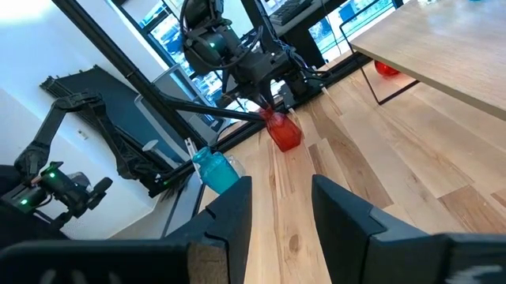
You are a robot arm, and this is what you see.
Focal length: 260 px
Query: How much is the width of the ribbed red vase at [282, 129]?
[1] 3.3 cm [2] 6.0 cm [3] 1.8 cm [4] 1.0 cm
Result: 2
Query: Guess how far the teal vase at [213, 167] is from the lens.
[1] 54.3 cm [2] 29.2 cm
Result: 1
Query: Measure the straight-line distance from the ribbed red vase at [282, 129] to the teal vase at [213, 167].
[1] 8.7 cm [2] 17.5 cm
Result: 2
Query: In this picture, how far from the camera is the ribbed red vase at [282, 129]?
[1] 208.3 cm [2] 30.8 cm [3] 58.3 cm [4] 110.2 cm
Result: 3
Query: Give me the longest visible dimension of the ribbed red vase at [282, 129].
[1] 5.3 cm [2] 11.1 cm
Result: 2
